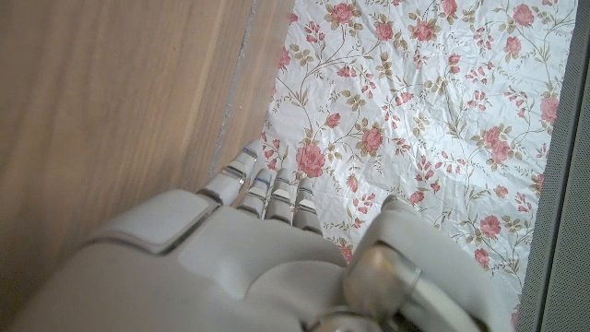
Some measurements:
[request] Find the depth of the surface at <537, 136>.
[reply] 587 mm
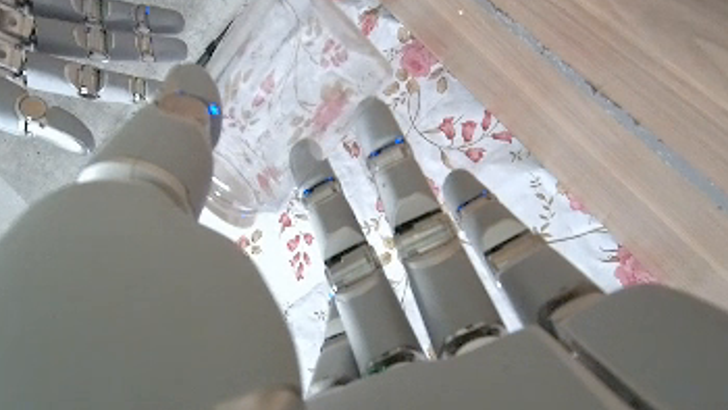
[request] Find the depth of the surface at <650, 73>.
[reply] 227 mm
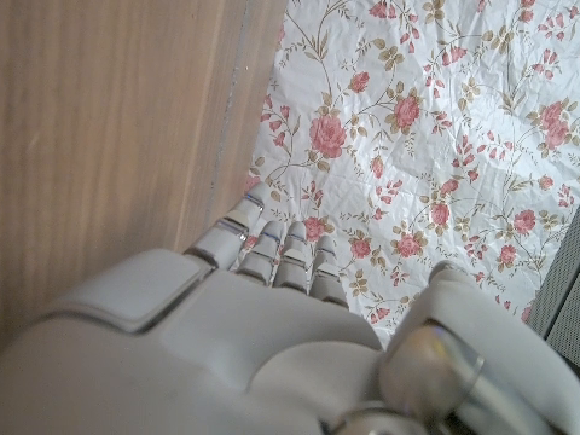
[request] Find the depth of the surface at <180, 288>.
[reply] 72 mm
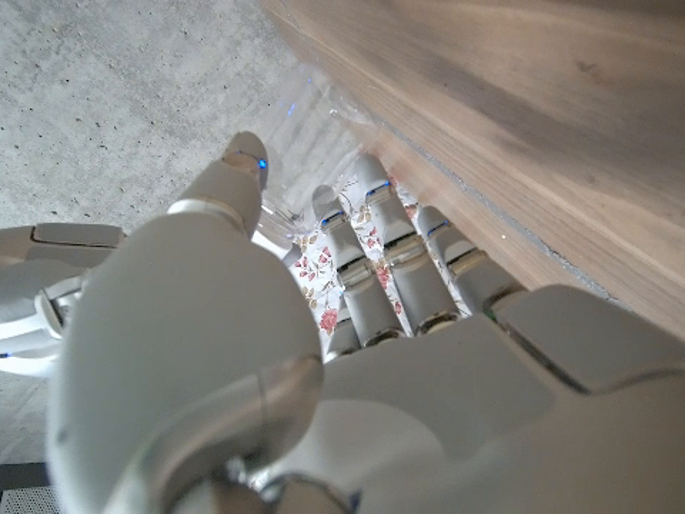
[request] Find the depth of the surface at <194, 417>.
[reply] 46 mm
